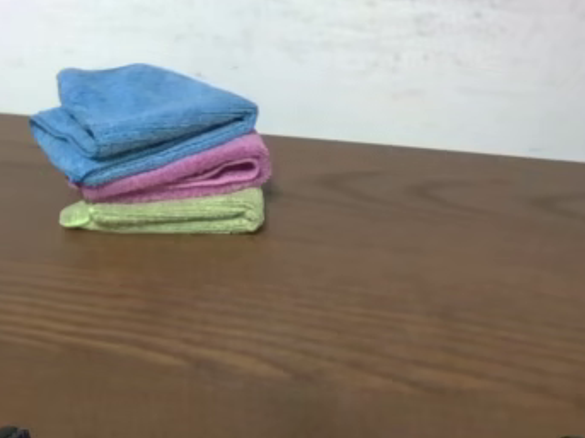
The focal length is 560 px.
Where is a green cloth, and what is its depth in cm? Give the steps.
Pixel: (227, 213)
Edges: (64, 225), (263, 209)
Apparent span = √((263 - 64)² + (225 - 209)²) = 200 px
Actual span ≈ 15.4 cm
Depth = focal length · actual span / apparent span = 560 · 15.4 / 200 = 43.1 cm
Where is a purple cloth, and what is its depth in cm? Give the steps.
Pixel: (227, 169)
Edges: (114, 202), (267, 155)
Apparent span = √((267 - 114)² + (202 - 155)²) = 160 px
Actual span ≈ 12.5 cm
Depth = focal length · actual span / apparent span = 560 · 12.5 / 160 = 43.8 cm
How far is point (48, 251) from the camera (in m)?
0.414
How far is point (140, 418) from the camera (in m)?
0.291
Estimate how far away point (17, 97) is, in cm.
66.2
